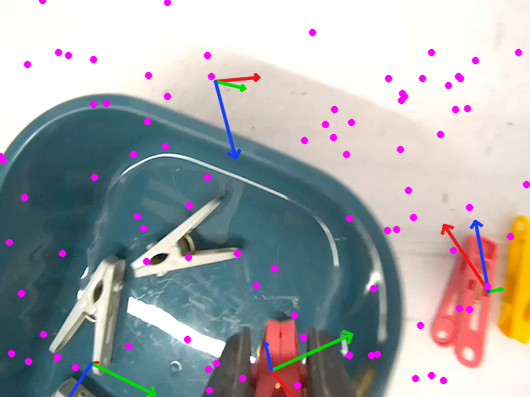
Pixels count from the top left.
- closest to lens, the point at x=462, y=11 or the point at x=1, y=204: the point at x=1, y=204
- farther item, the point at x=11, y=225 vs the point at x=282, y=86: the point at x=282, y=86
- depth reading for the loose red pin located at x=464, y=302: 166 millimeters
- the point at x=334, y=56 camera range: 181 millimeters
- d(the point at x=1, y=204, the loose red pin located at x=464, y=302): 206 millimeters
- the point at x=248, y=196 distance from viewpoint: 189 millimeters
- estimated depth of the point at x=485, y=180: 176 millimeters
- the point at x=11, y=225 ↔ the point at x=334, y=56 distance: 170 millimeters
